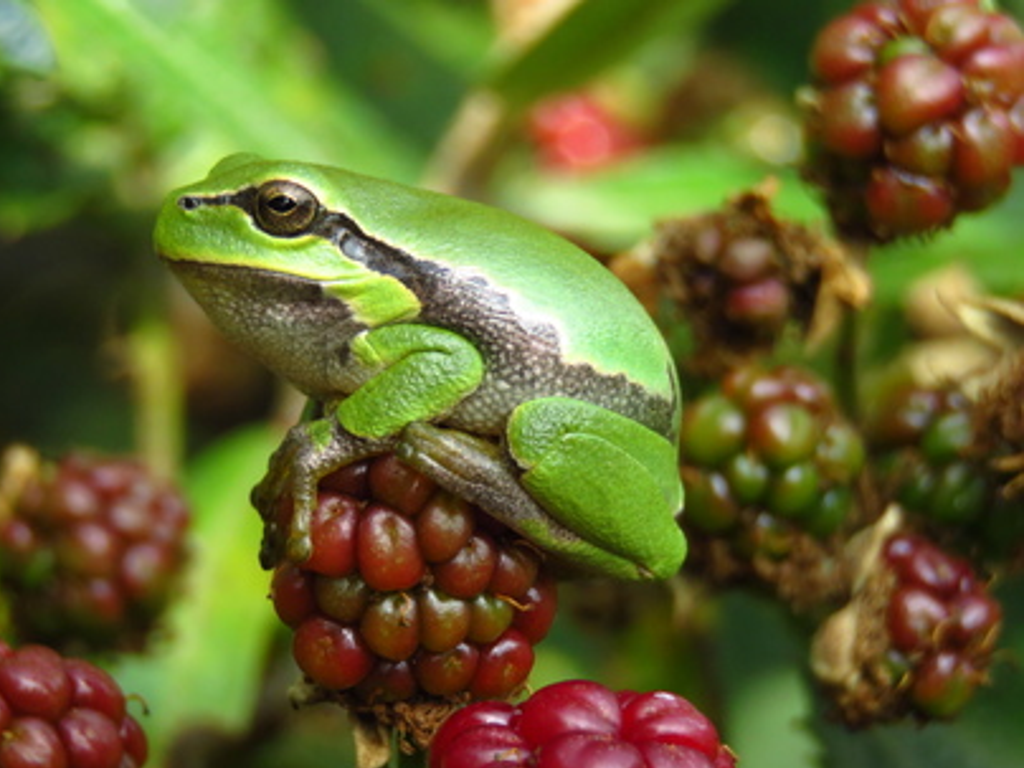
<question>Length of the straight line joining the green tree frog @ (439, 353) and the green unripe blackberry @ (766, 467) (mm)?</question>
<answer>About 24 millimeters.</answer>
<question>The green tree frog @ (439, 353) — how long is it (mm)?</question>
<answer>About 37 millimeters.</answer>
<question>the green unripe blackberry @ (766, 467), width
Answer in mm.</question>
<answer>About 14 millimeters.</answer>
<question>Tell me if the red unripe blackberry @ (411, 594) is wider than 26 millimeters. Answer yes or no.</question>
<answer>No.</answer>
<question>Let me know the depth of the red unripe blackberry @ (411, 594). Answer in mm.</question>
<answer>About 121 millimeters.</answer>
